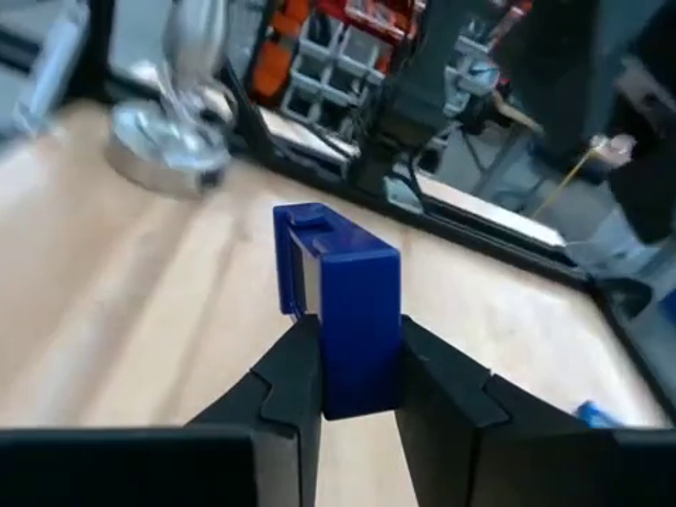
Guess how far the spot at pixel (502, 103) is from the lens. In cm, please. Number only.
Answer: 196.8
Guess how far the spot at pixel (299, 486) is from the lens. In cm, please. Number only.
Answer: 5.8
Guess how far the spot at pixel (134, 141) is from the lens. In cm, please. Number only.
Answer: 42.7
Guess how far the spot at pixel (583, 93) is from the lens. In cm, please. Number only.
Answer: 15.2
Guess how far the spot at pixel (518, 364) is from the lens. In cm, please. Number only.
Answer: 46.5
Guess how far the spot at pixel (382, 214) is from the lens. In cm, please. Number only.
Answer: 58.3
